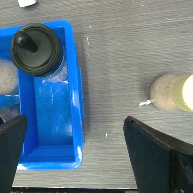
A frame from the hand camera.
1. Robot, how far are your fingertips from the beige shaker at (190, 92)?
~13.6 cm
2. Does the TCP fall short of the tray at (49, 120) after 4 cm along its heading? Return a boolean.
true
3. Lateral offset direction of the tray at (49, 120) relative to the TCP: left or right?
left
